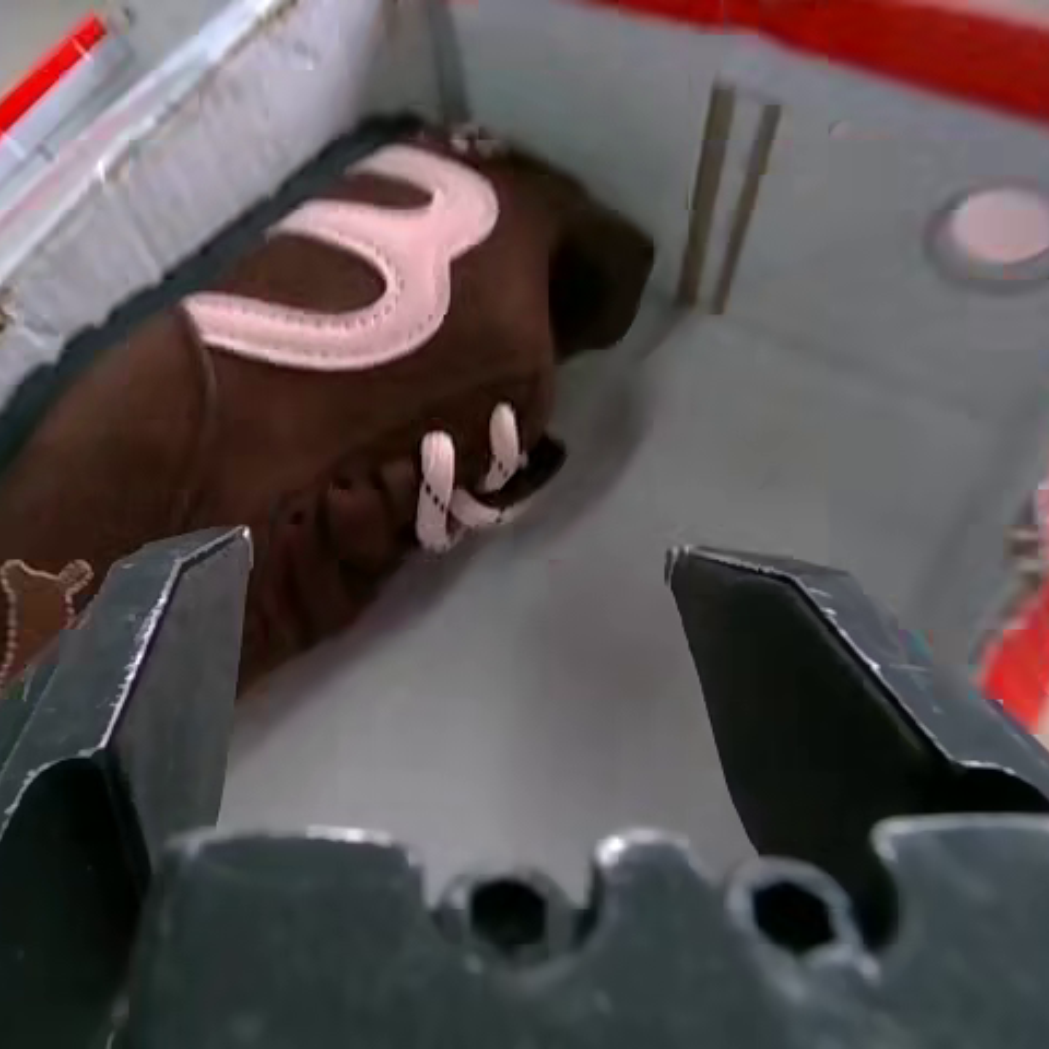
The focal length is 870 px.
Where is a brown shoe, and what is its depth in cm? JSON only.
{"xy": [344, 403], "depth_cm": 16.6}
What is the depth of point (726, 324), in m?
0.21
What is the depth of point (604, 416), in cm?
20.9
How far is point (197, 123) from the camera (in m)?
0.18
